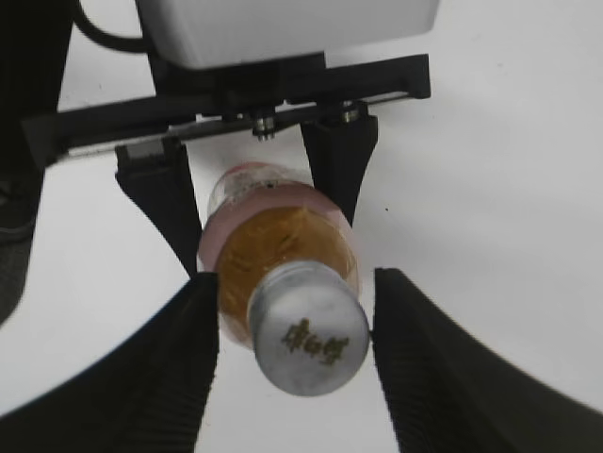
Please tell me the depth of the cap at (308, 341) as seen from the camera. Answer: About 3.9 inches
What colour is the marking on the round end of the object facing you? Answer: Brown
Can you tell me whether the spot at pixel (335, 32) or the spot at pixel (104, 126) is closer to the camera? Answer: The spot at pixel (335, 32)
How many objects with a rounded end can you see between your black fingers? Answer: One
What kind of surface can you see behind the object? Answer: A plain, pale surface
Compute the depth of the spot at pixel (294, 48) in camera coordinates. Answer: About 3.7 inches
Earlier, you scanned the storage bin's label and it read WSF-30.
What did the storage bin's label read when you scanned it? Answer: WSF-30
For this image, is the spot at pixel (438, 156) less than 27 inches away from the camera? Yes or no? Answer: Yes
